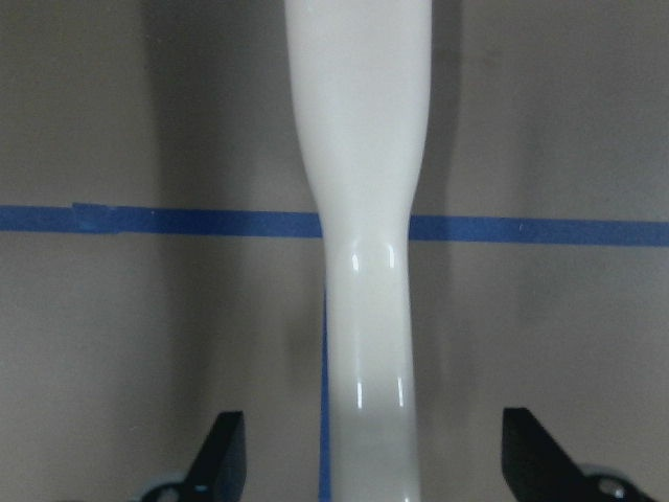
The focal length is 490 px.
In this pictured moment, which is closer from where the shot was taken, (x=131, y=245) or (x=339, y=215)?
(x=339, y=215)

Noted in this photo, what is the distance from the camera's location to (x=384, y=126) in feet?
0.420

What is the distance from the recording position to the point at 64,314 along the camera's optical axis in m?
0.194

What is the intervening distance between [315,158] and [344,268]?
3.1 centimetres

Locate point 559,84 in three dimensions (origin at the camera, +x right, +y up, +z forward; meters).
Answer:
(0.083, 0.063, 0.180)

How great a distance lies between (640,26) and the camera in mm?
177

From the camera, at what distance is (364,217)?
0.431 ft

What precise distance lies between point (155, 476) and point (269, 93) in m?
0.166

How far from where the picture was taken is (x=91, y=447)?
20.6 centimetres

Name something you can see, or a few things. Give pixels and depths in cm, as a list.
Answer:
- brush handle [361,209]: 13.1 cm

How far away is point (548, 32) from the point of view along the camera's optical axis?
177mm

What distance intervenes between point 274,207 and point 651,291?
0.157 m

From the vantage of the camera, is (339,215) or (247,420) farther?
(247,420)

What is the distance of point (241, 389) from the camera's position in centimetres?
20.2

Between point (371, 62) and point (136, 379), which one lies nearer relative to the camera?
point (371, 62)

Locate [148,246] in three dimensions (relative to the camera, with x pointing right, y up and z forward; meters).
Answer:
(-0.073, 0.002, 0.189)

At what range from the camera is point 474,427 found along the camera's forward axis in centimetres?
20.9

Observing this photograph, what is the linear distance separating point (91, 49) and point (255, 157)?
0.227 ft
